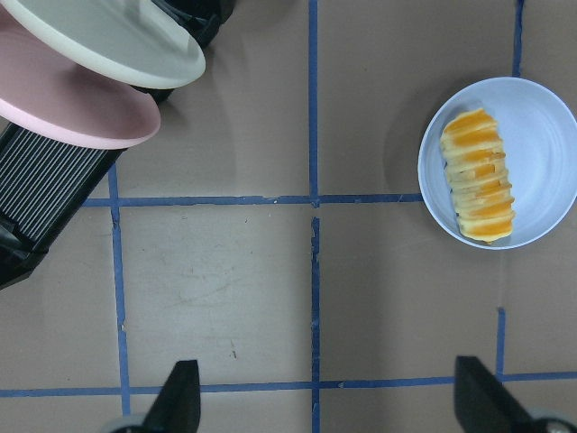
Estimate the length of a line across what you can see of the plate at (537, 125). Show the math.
Real span ~ 20.0 cm
Edge pixels: (497, 78), (497, 249)
Apparent span = 249 - 78 = 171 px
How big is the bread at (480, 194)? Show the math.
Real span ~ 15.4 cm
Edge pixels: (465, 112), (490, 243)
Apparent span = sqrt((490 - 465)**2 + (243 - 112)**2) = 133 px
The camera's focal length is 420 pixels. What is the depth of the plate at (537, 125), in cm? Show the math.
Distance from the camera = focal length * real span / apparent span = 420 * 20.0 / 171 = 49.1 cm
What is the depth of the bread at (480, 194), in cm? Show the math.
Distance from the camera = focal length * real span / apparent span = 420 * 15.4 / 133 = 48.6 cm
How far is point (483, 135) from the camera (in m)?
0.46
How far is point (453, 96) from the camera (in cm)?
47.6
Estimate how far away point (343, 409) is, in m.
0.54
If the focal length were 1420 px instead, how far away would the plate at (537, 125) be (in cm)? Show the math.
Distance from the camera = focal length * real span / apparent span = 1420 * 20.0 / 171 = 166.1 cm
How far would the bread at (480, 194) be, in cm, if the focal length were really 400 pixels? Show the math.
Distance from the camera = focal length * real span / apparent span = 400 * 15.4 / 133 = 46.3 cm
